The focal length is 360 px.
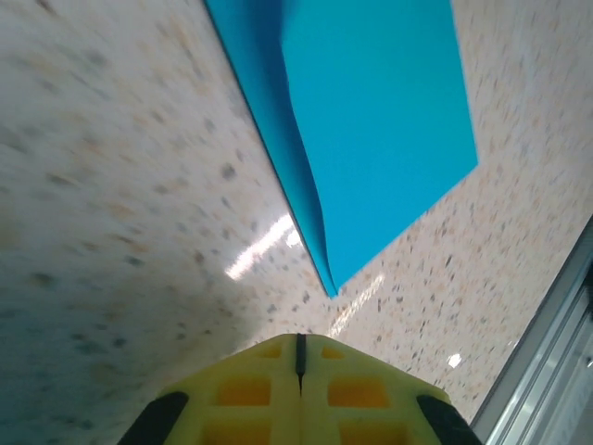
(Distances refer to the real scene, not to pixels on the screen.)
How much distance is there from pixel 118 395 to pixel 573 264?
292 mm

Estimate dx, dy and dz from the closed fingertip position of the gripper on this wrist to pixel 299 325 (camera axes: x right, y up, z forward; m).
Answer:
(0.000, 0.002, 0.020)

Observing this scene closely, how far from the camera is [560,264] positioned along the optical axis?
23.7cm

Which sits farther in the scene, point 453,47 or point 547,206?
point 547,206

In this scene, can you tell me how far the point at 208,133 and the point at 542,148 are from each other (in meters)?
0.19

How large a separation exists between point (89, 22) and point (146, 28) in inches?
0.43

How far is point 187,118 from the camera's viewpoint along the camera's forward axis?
0.277 ft

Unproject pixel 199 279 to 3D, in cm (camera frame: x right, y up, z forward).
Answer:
(-2.5, -1.5, 9.2)

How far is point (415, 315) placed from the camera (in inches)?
5.86

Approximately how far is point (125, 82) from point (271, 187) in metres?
0.04

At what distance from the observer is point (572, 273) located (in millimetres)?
253

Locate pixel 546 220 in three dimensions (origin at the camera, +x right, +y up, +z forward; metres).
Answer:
(0.149, 0.001, 0.214)

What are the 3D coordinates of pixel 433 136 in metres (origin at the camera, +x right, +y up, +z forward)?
(0.053, 0.033, 0.139)

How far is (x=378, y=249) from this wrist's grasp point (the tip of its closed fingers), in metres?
0.05

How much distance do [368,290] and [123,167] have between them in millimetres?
90

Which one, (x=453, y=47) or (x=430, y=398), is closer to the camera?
(x=430, y=398)

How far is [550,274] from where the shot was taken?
0.23 meters

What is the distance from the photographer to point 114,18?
0.239ft

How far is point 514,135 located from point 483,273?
0.07 m

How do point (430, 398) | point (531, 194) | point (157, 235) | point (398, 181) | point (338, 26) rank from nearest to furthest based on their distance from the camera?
point (430, 398) → point (157, 235) → point (338, 26) → point (398, 181) → point (531, 194)

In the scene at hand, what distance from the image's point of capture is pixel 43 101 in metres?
0.07

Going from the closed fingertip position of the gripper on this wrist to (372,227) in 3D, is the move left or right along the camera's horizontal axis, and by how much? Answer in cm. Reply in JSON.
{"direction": "right", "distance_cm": 2.6}

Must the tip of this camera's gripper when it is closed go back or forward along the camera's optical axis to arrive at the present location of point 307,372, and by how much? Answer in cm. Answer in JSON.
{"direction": "back", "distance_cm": 2.3}

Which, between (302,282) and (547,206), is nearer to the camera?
(302,282)

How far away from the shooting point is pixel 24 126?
6.7cm

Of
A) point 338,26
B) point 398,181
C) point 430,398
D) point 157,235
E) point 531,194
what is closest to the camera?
point 430,398

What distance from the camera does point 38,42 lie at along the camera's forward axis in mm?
67
